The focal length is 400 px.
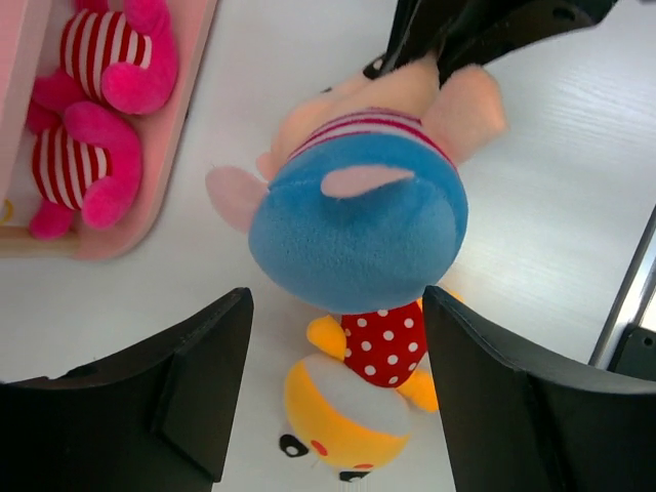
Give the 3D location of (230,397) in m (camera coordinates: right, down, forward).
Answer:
(-0.032, 0.046, 0.122)

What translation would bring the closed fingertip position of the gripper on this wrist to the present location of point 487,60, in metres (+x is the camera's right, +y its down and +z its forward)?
(0.069, -0.103, 0.030)

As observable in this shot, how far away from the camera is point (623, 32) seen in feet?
1.11

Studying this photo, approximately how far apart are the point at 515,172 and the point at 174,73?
0.34 metres

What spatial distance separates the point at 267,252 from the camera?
15.1cm

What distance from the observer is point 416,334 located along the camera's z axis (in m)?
0.33

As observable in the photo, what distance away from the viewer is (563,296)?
1.162 feet

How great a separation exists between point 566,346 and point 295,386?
0.24 m

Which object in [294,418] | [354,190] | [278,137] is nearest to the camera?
[354,190]

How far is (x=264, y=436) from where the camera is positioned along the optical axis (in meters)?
0.42

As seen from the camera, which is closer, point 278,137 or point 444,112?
point 444,112

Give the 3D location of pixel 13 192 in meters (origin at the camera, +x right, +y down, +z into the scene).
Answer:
(-0.297, -0.051, 0.368)

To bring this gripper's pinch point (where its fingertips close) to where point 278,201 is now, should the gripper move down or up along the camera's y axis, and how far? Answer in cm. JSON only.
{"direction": "up", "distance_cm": 3.5}

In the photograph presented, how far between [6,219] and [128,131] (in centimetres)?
14.6

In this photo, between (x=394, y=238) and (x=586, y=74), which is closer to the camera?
(x=394, y=238)

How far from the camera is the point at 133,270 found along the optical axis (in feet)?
1.47

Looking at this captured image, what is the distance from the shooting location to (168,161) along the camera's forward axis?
1.361 feet

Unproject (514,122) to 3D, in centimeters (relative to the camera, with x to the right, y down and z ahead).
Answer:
(16.3, -11.2, 35.9)

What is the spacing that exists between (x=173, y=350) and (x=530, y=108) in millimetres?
372

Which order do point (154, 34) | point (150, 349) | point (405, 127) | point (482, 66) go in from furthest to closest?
point (154, 34) > point (482, 66) > point (405, 127) > point (150, 349)

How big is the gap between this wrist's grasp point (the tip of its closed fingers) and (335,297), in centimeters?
0.4

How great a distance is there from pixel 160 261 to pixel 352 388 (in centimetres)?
25.8

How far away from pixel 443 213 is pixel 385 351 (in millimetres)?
210

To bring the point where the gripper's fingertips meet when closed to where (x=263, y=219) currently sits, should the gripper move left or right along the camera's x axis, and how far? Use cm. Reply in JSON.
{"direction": "left", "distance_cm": 2.6}

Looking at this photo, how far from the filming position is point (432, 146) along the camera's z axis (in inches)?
5.92

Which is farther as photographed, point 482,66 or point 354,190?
point 482,66

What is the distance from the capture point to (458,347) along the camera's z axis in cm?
10.6
